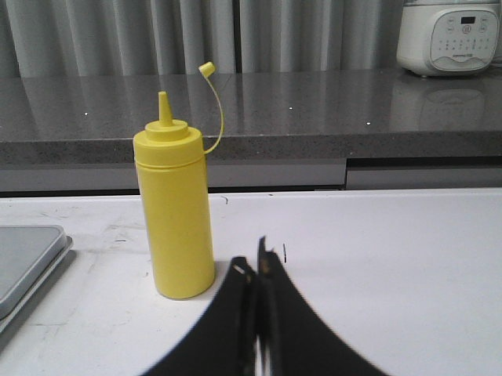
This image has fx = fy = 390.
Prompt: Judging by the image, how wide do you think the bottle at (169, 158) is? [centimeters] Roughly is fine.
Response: 6 cm

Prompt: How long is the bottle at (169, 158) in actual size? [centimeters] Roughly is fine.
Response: 20 cm

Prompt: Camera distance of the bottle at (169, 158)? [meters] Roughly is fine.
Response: 0.33 m

